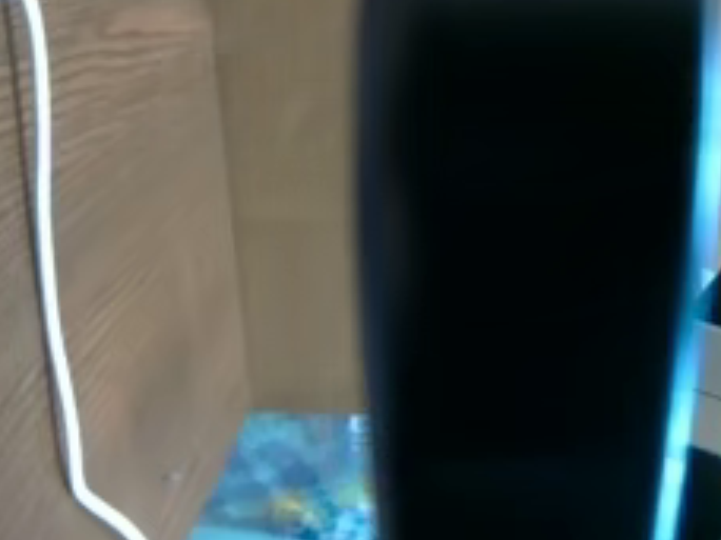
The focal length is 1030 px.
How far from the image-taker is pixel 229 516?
1.145 metres

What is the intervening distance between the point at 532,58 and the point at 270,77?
3.113 feet

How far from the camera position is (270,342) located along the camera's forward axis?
106.7 cm

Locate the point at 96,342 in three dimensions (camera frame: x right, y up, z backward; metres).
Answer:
(-0.170, -0.048, -0.689)

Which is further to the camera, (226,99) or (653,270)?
(226,99)

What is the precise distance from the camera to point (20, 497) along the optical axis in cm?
58.3

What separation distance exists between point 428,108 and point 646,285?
0.012 metres

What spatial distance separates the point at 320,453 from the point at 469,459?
1.087m

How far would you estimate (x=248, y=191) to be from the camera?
1.012 metres

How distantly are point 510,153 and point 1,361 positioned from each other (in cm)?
56.0

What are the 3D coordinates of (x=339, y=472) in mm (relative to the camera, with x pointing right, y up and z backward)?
(-21, -221, -1121)

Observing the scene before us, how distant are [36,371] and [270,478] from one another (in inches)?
22.09

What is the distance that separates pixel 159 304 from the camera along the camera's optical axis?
0.805 meters

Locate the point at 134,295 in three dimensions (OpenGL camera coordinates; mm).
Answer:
(-159, -19, -753)

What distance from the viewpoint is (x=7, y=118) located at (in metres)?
0.577

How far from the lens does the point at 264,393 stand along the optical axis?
42.82 inches

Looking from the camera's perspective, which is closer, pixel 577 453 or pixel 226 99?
pixel 577 453

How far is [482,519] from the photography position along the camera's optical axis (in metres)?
0.050

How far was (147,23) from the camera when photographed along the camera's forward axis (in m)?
0.787

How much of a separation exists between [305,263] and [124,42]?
1.135ft
